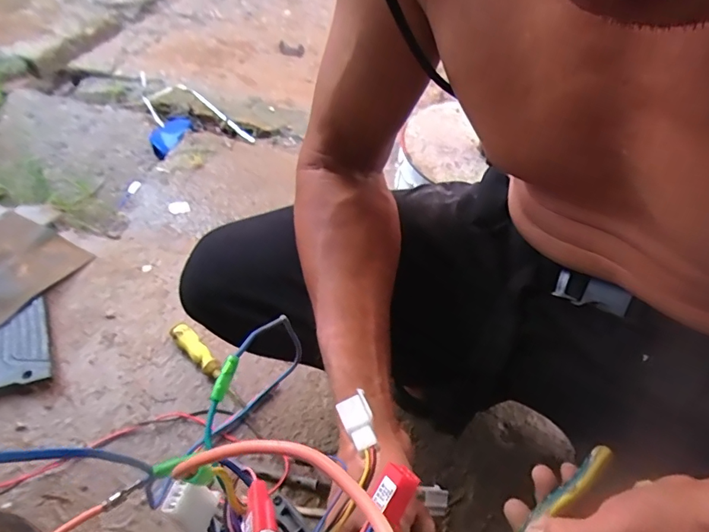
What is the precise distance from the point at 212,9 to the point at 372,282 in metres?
2.35

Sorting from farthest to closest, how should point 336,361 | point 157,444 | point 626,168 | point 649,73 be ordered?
point 157,444, point 336,361, point 626,168, point 649,73

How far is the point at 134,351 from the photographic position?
72.2 centimetres

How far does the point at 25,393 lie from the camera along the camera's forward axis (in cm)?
66.8

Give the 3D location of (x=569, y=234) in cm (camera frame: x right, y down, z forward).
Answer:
(16.4, -2.4, 35.5)

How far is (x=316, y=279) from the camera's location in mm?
395

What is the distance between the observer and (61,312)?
0.77 metres

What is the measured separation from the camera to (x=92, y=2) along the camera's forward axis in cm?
207.4

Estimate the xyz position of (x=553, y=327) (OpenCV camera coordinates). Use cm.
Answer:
(16.6, 5.1, 38.9)

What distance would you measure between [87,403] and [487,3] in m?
0.69

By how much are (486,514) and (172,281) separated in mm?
611

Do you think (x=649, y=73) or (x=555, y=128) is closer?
(x=649, y=73)

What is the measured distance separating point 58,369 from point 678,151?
0.79m

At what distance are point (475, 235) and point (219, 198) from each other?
3.228 ft

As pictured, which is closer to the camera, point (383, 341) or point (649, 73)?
point (649, 73)

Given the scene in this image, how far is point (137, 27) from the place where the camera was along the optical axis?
6.424 feet

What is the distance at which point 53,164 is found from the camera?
1455 mm

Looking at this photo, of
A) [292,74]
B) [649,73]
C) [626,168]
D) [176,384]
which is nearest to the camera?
[649,73]

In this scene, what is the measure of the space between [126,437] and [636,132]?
2.163 ft

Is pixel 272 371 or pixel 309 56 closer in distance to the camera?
pixel 272 371

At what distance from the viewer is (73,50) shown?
5.816ft

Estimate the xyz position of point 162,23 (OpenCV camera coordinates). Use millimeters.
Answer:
(-842, -1067, 2051)

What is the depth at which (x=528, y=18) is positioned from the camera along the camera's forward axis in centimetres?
23.9
